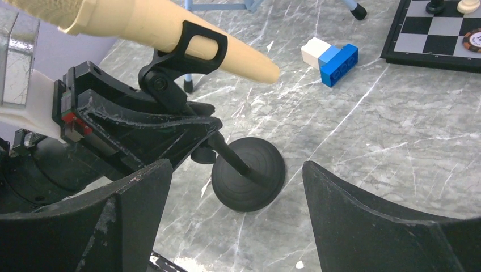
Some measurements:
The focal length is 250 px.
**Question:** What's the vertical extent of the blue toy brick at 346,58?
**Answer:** 3.2 cm.

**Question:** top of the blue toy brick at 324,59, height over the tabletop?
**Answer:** 3.2 cm.

